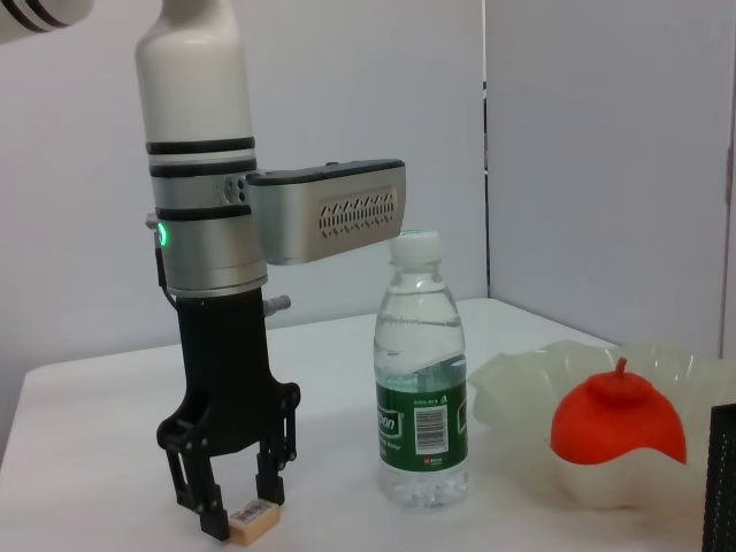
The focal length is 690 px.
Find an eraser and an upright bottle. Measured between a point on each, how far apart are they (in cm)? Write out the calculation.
Eraser: pixel (254, 521), depth ≈ 43.0 cm
Upright bottle: pixel (422, 381), depth ≈ 42.9 cm
Offset across the image ≈ 13.4 cm
Depth offset = 43.0 - 42.9 = 0.1 cm
Total distance = √(offset across the image² + depth offset²) = √(13.4² + 0.1²) = 13.4 cm
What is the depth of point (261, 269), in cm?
38.4
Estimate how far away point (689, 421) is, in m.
0.53
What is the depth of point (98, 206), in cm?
80.8
